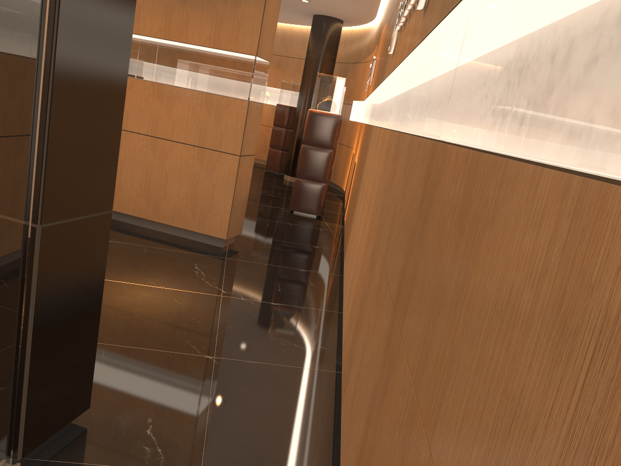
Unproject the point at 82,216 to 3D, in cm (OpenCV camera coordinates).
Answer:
(-83, -6, 196)

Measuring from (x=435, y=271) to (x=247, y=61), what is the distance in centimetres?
418

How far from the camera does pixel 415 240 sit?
58.9 inches

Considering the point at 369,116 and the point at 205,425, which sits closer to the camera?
the point at 205,425

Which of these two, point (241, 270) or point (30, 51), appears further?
point (241, 270)

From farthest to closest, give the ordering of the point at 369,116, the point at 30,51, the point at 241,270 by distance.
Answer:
the point at 369,116
the point at 241,270
the point at 30,51

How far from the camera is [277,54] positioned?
41.8 ft

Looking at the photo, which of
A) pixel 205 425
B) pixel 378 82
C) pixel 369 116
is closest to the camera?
pixel 205 425

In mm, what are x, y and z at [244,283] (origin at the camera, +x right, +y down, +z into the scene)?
(-547, 417, 4431)

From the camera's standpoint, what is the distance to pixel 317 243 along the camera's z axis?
6322 mm

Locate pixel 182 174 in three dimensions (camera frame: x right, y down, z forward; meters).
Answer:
(-1.26, -0.57, 5.26)

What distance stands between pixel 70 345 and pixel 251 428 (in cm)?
91

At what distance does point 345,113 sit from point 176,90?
6.53 meters

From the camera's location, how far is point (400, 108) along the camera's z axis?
9.03ft

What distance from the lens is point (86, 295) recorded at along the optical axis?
2.10 meters

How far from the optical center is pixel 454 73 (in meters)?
1.45

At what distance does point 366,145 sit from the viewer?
18.0 ft

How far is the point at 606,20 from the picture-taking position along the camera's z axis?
1.96 ft

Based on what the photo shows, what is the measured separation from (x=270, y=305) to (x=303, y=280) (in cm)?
80

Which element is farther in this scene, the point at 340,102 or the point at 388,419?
the point at 340,102

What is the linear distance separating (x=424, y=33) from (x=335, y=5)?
303 inches

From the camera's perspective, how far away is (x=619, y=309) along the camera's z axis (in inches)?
17.8

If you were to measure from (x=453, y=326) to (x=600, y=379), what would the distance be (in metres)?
0.49
